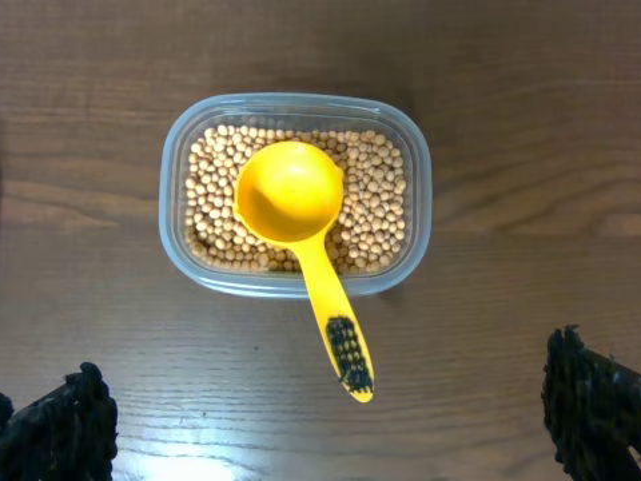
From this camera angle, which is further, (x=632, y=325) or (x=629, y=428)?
(x=632, y=325)

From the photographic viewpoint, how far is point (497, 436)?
0.329 m

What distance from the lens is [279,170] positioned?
26.8cm

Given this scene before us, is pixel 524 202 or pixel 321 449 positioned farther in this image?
pixel 524 202

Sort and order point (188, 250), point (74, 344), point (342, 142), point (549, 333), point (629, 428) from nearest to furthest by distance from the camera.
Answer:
point (629, 428) < point (188, 250) < point (342, 142) < point (74, 344) < point (549, 333)

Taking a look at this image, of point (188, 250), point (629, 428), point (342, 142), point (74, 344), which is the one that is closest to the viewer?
point (629, 428)

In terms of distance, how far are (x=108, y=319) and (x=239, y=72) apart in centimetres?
21.2

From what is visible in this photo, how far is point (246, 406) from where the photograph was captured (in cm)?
31.9

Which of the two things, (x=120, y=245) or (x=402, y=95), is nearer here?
(x=120, y=245)

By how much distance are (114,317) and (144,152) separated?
125mm

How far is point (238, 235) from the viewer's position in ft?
0.909

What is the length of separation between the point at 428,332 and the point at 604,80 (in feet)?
0.833

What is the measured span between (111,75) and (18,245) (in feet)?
0.480

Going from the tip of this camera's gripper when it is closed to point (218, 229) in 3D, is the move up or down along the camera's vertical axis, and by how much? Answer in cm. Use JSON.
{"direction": "up", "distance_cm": 4.2}

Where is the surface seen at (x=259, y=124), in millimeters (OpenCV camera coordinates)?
(-40, -75, 280)

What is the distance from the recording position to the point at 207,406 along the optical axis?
1.041 feet

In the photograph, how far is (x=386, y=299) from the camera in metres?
0.331

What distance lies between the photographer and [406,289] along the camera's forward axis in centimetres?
33.3

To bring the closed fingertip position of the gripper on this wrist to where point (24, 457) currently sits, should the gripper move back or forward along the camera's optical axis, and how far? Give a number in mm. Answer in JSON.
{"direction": "back", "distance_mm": 24}

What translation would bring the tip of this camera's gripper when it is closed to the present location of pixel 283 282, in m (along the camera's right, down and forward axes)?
(-0.019, -0.010, 0.158)

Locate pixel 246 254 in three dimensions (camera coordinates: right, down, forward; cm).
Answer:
(-4.8, 0.9, 27.9)

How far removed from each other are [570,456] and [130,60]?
14.29 inches

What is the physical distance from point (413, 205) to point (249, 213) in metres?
0.101

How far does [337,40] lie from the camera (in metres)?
0.340

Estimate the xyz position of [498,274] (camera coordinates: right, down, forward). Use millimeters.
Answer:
(138, 26, 339)

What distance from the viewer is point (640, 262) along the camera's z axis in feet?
1.138

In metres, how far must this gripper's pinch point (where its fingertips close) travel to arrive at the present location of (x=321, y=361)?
0.236
